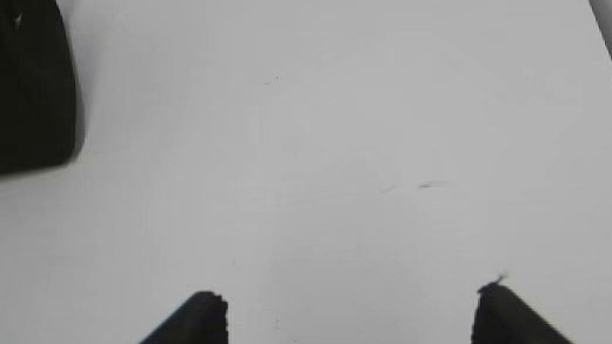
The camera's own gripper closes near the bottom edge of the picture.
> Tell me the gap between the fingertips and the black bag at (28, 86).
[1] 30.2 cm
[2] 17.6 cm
[1]
